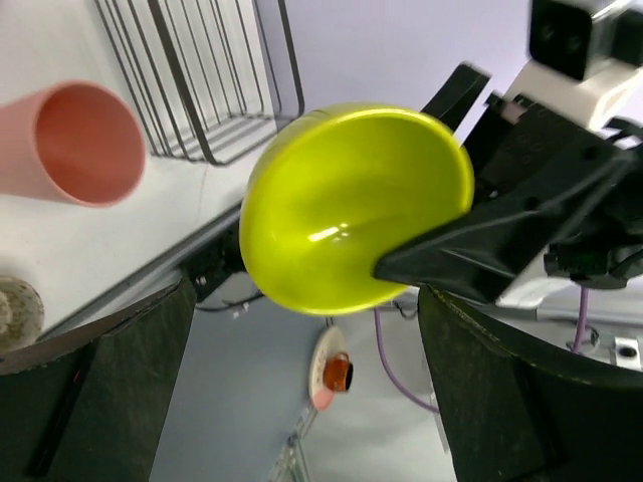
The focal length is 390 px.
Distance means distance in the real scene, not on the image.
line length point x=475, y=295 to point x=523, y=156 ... 0.081 metres
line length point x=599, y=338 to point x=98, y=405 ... 0.850 metres
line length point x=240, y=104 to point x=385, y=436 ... 1.107 metres
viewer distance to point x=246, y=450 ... 0.689 metres
